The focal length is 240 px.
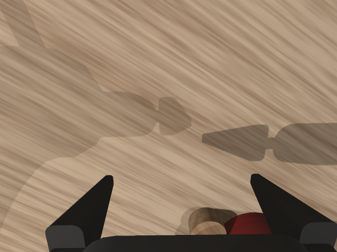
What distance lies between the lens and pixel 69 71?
19.4cm

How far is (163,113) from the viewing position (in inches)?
8.20

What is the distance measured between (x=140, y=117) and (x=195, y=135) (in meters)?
0.051

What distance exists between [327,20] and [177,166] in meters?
0.168

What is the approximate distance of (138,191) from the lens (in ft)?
0.762

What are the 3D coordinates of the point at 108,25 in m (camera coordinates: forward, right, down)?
(0.184, -0.045, -0.076)

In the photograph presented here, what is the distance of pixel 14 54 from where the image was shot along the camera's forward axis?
0.188 metres

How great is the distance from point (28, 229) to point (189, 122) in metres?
0.191

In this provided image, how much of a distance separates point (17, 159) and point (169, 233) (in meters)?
0.160

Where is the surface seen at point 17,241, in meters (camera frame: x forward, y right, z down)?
(0.245, -0.153, 0.117)

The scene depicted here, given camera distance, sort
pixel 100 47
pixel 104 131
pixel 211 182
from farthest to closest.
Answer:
1. pixel 211 182
2. pixel 104 131
3. pixel 100 47

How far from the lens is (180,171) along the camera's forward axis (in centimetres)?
22.7

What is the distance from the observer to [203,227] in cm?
22.4

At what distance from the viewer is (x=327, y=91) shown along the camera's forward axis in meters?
0.208

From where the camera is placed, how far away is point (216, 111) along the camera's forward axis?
0.210 metres

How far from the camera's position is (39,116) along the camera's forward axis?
0.205 meters

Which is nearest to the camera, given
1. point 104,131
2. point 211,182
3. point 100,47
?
point 100,47

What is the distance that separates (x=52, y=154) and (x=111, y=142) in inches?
2.11

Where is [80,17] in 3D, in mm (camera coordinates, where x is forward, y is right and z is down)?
(182, -66, -81)

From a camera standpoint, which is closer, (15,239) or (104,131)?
(104,131)

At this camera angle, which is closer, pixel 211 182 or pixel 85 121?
pixel 85 121

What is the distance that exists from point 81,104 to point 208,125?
0.109m

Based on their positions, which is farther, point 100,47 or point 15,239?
point 15,239
